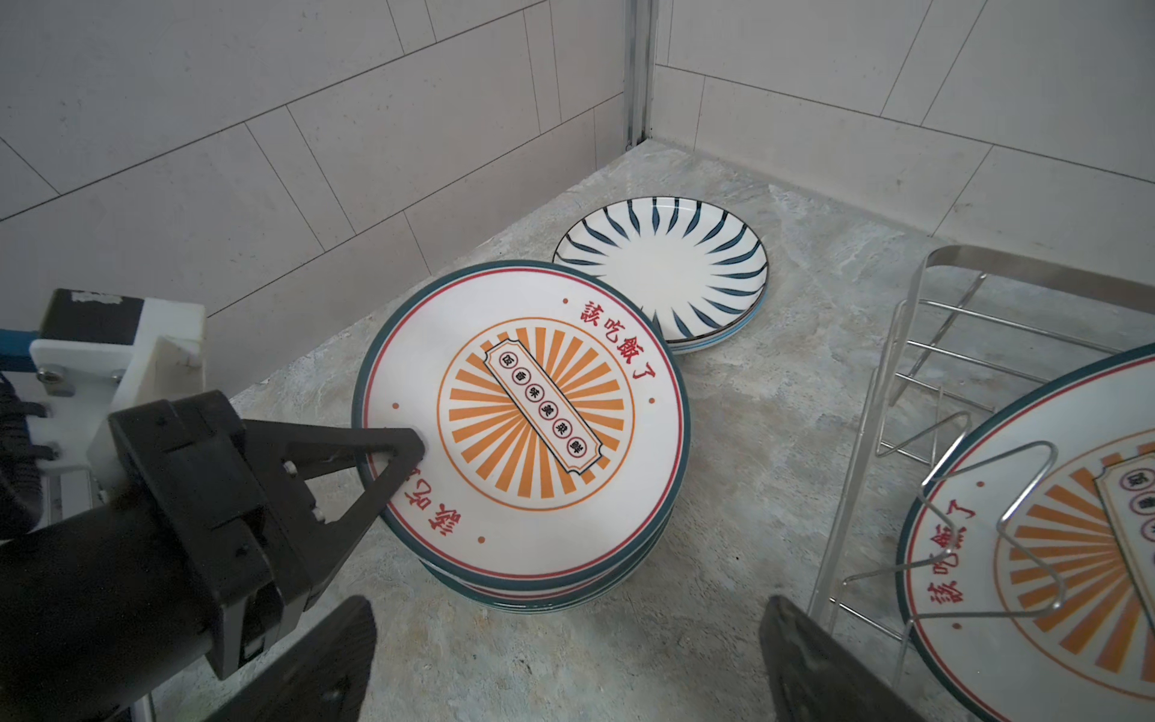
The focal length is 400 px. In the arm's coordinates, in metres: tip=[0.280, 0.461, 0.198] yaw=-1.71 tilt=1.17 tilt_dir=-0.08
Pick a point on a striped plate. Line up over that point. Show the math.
Striped plate: at (675, 251)
Going straight down, the gripper lands at: (591, 697)
Gap right in the picture ≈ 0.107 m
Gap up in the picture ≈ 0.343 m
Picture right, in the arm's axes = (cos(yaw), sin(yaw)) = (cos(-1.71), sin(-1.71)) = (-0.139, -0.990)
Picture up, in the arm's axes = (-sin(yaw), cos(yaw)) = (0.990, -0.139)
Move = gap right × picture right + gap up × picture up = 0.107 × (-0.139, -0.990) + 0.343 × (0.990, -0.139) = (0.325, -0.154) m
Goal = tip + move = (0.280, 0.461) + (0.325, -0.154) = (0.605, 0.307) m
Length of the move = √(0.325² + (-0.154)²) = 0.360 m
Lined up to begin with (within 0.02 m)? 0.360 ≥ 0.02, so no
